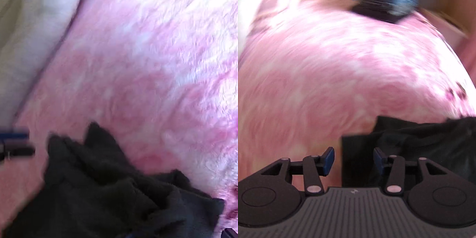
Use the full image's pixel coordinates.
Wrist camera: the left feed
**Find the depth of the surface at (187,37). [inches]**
12.3

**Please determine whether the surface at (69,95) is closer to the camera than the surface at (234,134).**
No.

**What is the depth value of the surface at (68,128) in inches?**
17.0

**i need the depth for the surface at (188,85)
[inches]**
10.5

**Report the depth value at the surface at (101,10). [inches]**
24.6

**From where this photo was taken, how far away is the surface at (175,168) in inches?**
8.7

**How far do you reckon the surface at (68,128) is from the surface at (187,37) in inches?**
9.3

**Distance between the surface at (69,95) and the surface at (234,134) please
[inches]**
13.8

